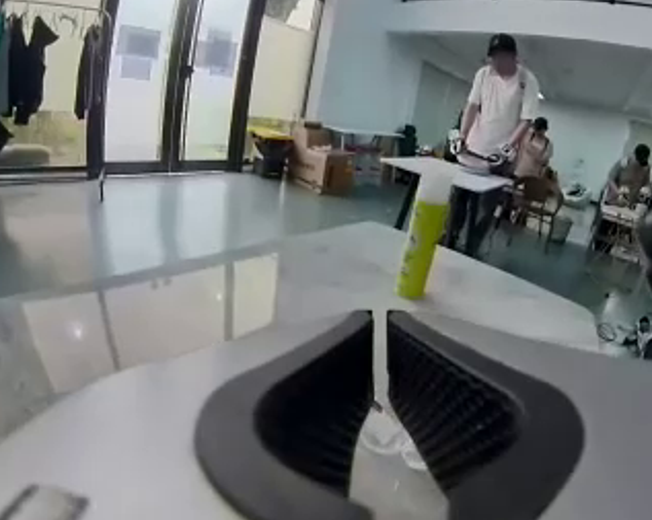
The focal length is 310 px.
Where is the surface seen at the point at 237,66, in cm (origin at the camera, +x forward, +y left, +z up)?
(295.1, 105.8, 205.5)

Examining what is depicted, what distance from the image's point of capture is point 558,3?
1990 millimetres

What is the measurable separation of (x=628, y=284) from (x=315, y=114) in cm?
388.1

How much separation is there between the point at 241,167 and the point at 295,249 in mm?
3253

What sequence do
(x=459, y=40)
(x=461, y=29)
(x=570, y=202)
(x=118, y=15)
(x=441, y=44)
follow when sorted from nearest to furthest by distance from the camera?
(x=118, y=15) → (x=461, y=29) → (x=459, y=40) → (x=441, y=44) → (x=570, y=202)

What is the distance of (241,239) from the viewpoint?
7.274 ft

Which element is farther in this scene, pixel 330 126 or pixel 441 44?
pixel 441 44

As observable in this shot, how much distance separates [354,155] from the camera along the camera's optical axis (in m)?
3.584

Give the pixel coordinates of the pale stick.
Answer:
[377, 346]

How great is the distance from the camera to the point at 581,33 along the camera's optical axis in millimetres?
1974

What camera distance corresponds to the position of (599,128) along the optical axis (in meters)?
4.840

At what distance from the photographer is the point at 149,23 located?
2168mm

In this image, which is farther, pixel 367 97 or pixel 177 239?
pixel 367 97

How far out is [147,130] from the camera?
2722 millimetres

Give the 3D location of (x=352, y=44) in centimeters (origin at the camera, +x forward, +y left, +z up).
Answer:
(339.5, -28.7, 281.0)

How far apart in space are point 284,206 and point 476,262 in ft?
7.735

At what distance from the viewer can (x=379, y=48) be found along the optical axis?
12.154 feet

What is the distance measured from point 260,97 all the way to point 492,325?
11.905ft
